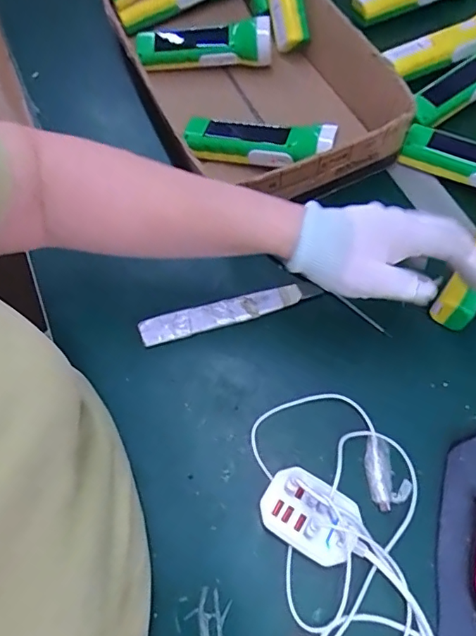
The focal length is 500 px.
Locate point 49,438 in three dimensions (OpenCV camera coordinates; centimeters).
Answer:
(-11.0, 7.1, 29.3)

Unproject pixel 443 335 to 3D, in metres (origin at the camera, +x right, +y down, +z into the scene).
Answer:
(0.191, 0.016, 0.464)

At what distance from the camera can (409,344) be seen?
0.464 meters

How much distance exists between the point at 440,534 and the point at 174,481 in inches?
8.48

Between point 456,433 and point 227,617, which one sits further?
point 456,433

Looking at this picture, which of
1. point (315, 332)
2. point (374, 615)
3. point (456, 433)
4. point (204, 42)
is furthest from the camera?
point (204, 42)

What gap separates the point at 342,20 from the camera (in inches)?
22.18

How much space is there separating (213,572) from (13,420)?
0.685 feet

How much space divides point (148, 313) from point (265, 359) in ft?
0.402

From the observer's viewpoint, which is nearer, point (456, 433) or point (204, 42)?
point (456, 433)

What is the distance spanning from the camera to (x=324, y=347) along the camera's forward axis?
466 millimetres

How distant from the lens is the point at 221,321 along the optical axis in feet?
1.574

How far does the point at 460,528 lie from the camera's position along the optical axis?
38.6cm

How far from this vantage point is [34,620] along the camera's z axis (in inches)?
9.57

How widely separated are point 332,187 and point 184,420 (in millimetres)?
280

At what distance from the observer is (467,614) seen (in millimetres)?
361

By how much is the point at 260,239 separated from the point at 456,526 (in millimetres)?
268

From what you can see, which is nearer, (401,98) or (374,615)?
(374,615)

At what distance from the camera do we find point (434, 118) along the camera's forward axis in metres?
0.581

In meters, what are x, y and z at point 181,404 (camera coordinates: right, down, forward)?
(-0.052, 0.078, 0.456)

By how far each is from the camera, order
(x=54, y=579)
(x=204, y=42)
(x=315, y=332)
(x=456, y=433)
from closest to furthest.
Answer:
(x=54, y=579) < (x=456, y=433) < (x=315, y=332) < (x=204, y=42)

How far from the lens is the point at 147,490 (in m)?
0.419

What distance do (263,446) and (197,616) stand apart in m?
0.135
